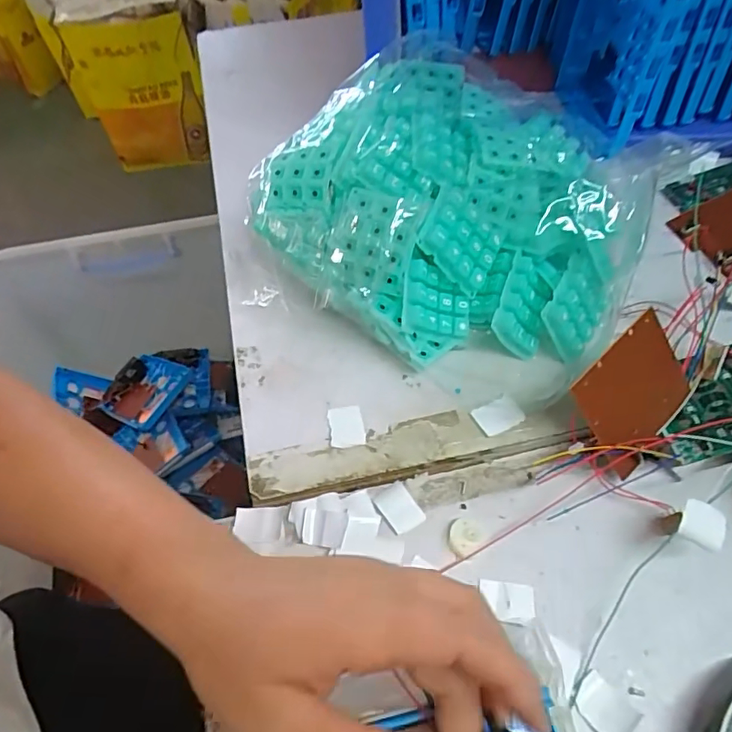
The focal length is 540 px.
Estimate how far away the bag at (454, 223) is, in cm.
38.2
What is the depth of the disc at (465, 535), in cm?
31.3
